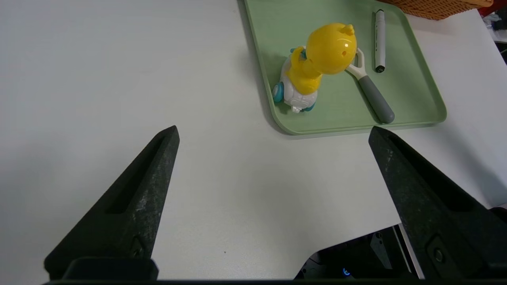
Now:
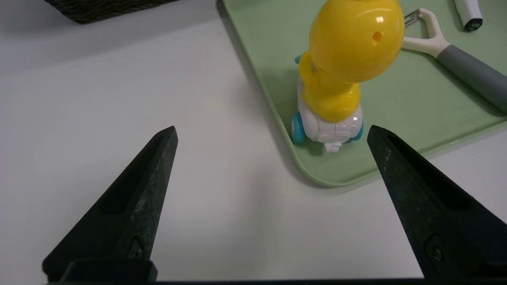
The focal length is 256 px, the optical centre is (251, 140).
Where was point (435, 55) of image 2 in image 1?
[358, 78]
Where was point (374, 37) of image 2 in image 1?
[342, 53]
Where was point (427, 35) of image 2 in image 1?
[357, 65]
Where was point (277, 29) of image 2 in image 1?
[273, 24]
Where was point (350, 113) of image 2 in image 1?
[313, 91]
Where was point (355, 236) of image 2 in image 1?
[294, 164]
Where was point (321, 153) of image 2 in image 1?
[285, 112]
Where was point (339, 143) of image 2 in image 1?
[300, 108]
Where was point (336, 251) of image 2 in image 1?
[283, 169]
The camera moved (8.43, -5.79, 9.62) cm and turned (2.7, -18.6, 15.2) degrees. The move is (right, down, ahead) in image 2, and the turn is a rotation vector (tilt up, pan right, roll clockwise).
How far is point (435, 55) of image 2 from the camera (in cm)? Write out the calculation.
Same point in image 1: (358, 78)
Lens distortion: small
Without the rotation = (358, 78) rotated by (-2.7, 18.6, -15.2) degrees = (447, 36)
Parallax in y = 36 − 55 = -19 px
Pixels from centre = 36 − 140 = -104 px
Depth = (focal length × move down − pixels from centre × move ahead) ÷ parallax = (256 × (-5.79) − (-104) × 9.62) ÷ (-19) = (-1482.24 − (-1000.48)) ÷ (-19) = -481.76 ÷ (-19) = 25.4 cm
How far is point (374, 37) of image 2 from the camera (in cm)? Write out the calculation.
Same point in image 1: (342, 53)
Lens distortion: small
Without the rotation = (342, 53) rotated by (-2.7, 18.6, -15.2) degrees = (417, 16)
Parallax in x = 417 − 374 = 43 px
Pixels from centre = 417 − 251 = 166 px
Depth = (focal length × move right − pixels from centre × move ahead) ÷ parallax = (256 × 8.43 − 166 × 9.62) ÷ 43 = (2158.08 − 1596.92) ÷ 43 = 561.16 ÷ 43 = 13.1 cm
